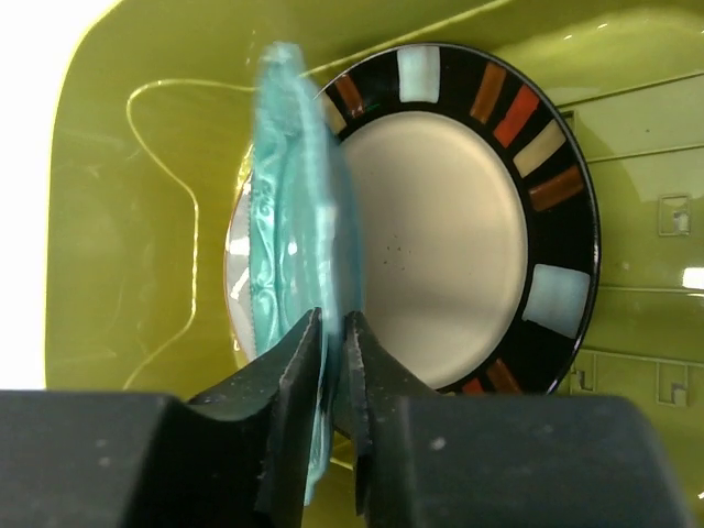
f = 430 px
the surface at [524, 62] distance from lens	23.2cm
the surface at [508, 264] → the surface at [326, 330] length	11.0cm
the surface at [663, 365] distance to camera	19.2cm
